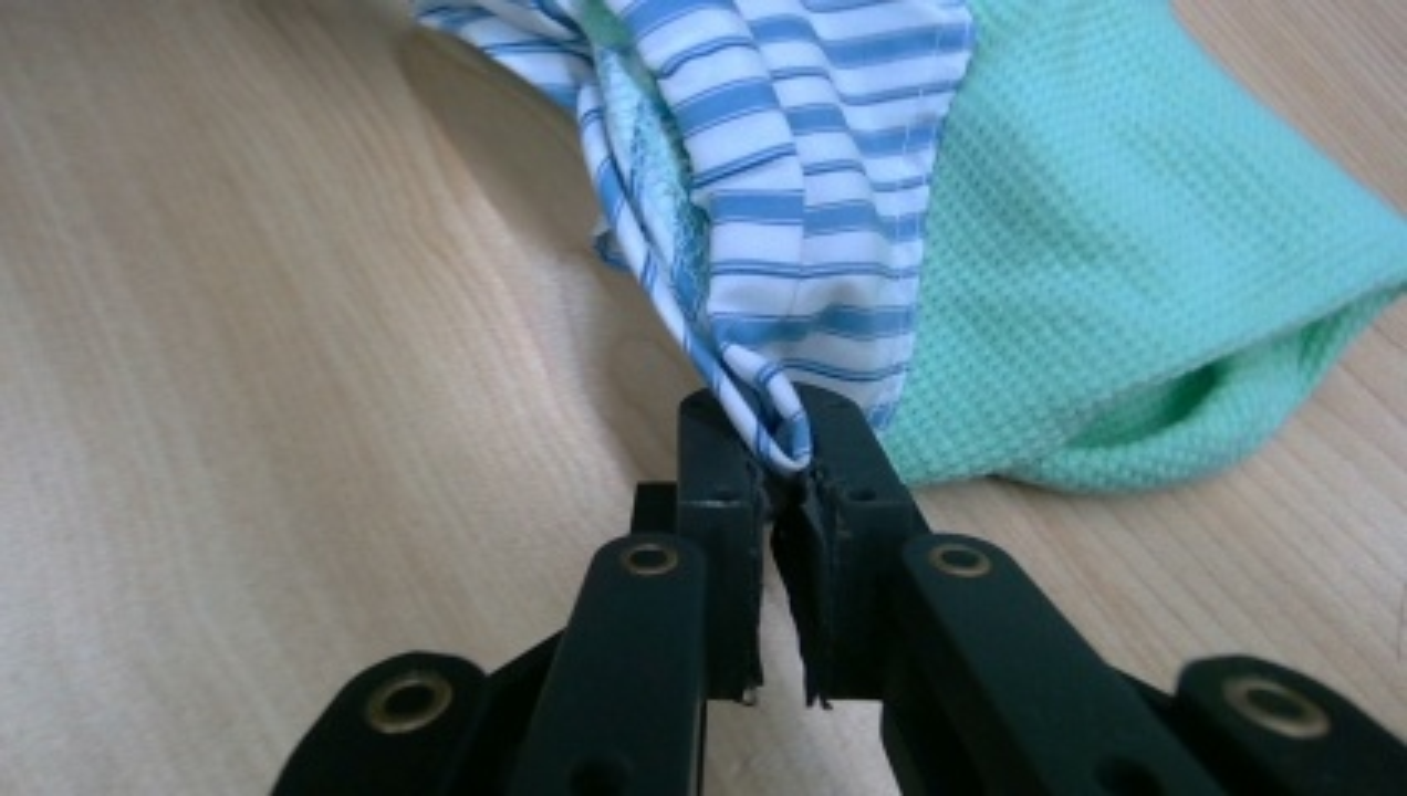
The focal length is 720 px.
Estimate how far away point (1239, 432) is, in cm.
10.4
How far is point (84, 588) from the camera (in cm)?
10.5
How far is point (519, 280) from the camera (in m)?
0.129
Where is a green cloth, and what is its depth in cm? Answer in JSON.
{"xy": [1166, 266], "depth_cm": 9.7}
